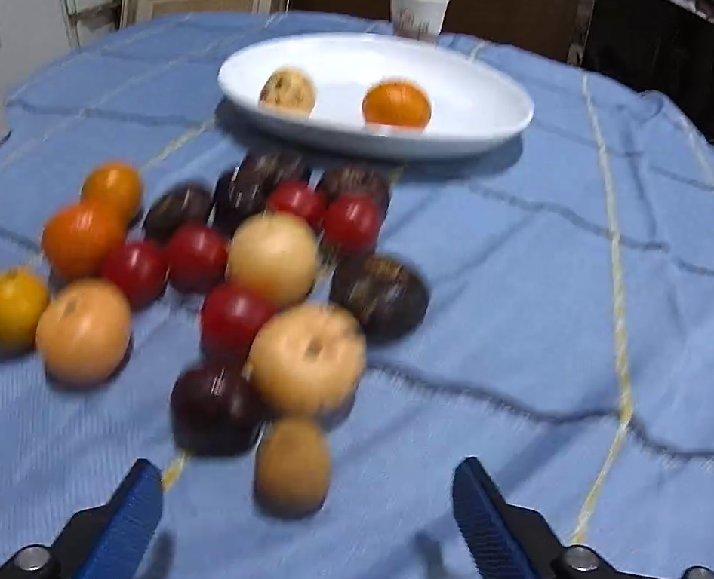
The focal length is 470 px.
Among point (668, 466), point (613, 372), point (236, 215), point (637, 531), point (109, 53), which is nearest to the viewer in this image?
point (637, 531)

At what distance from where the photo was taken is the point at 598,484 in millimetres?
150

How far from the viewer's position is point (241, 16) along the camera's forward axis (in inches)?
25.58

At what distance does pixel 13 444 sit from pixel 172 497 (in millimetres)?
74

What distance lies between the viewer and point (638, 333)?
21.3 centimetres

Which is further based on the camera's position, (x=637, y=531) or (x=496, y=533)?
(x=637, y=531)

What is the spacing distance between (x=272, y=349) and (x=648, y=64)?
4.339 ft

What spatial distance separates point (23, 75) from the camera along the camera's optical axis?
3.607ft

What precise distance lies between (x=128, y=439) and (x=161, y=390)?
2.4 cm

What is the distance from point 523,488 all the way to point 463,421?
0.04m

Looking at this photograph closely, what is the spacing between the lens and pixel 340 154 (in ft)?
1.01

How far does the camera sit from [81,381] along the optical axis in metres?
0.16

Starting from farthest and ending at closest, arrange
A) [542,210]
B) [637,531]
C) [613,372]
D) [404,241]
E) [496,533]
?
[542,210] > [404,241] > [613,372] > [637,531] > [496,533]

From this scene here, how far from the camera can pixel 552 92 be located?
0.49 metres

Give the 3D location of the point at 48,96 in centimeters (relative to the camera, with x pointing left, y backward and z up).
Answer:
(33.5, -40.7, 23.1)

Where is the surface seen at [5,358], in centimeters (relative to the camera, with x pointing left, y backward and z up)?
(16.2, -16.9, -2.8)

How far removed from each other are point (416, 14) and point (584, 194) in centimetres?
31.2

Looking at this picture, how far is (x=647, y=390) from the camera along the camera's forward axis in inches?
7.18

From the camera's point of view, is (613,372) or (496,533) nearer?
(496,533)

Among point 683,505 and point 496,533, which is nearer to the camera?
point 496,533

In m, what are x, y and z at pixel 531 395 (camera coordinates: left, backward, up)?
(-0.074, -0.182, -0.043)

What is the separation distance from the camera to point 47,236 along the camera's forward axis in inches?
7.44

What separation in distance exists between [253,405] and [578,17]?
1.38 meters
